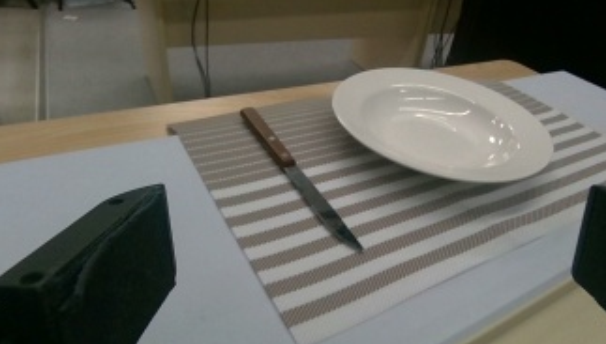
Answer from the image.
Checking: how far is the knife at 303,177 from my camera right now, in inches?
13.7 inches.
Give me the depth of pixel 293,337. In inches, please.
9.0 inches.
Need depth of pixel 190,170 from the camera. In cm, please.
34.8 centimeters.
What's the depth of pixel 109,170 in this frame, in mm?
341 millimeters.
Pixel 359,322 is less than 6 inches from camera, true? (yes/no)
No.
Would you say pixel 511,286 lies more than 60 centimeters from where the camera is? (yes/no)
No.
